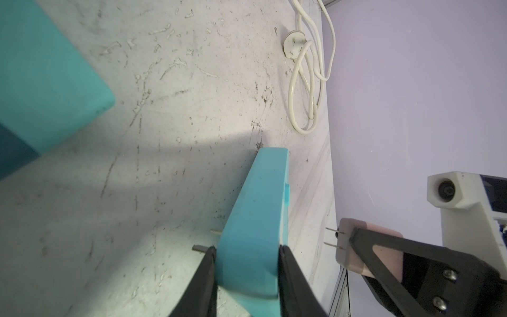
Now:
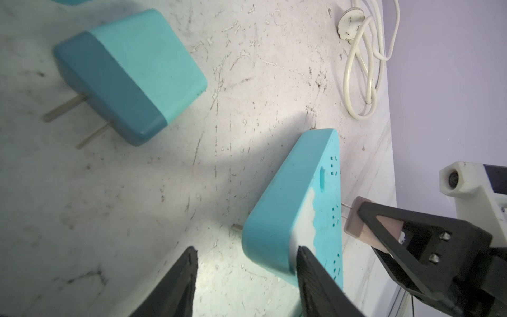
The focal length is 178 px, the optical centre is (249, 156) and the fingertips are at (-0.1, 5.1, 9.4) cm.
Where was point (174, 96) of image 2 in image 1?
[52, 116]
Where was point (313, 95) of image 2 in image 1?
[260, 110]
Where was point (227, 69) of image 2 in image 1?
[156, 78]
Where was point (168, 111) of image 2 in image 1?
[40, 137]
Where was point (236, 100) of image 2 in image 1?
[168, 114]
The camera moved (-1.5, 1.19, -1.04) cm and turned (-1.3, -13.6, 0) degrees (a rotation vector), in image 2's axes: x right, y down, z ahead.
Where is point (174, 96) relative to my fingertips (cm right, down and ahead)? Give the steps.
In image 1: (52, 116)
Lens distortion: small
Corrected for the turn = (52, 116) rotated by (1.3, 13.6, 0) degrees = (127, 120)
Parallax in x = 127 - 174 = -47 px
Pixels from centre = 127 - 249 = -122 px
Depth = (focal length * move right - pixels from centre * move ahead) / parallax = (178 * (-1.5) - (-122) * (-1.04)) / (-47) = (-267 - 126.88) / (-47) = -393.88 / (-47) = 8.4 cm
Right of the camera: about -3.5 cm
Down from the camera: about -2.6 cm
Offset = (right, down, depth) - fingertips = (-3.5, -2.6, 8.4) - (-0.1, 5.1, 9.4) = (-3.4, -7.7, -1.0) cm
Between the fingers? no
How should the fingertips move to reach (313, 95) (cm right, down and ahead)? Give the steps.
In image 1: (260, 110)
Lens distortion: small
Corrected for the turn = (260, 110) rotated by (1.3, 13.6, 0) degrees = (304, 103)
Parallax in x = 304 - 313 = -9 px, too small to triangulate
Depth: about 21.1 cm
Right of the camera: about 7.6 cm
Down from the camera: about -6.7 cm
Offset = (right, down, depth) - fingertips = (7.6, -6.7, 21.1) - (-0.1, 5.1, 9.4) = (7.7, -11.8, 11.7) cm
Between the fingers? no
